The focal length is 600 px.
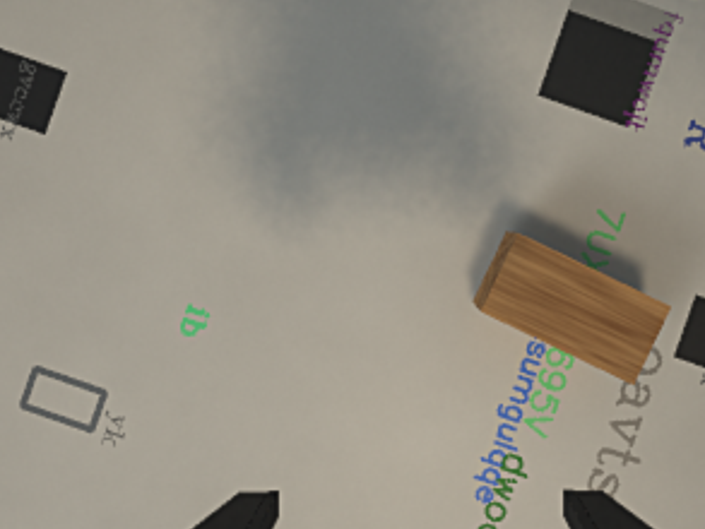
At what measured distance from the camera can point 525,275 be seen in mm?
217

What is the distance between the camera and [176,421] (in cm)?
26.1

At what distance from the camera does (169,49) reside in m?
0.248

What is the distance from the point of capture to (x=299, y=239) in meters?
0.250

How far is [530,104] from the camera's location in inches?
9.33

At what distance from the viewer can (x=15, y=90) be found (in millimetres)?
256

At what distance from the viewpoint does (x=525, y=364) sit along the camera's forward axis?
0.807ft

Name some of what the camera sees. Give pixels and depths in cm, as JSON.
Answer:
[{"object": "block", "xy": [571, 306], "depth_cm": 21.7}]
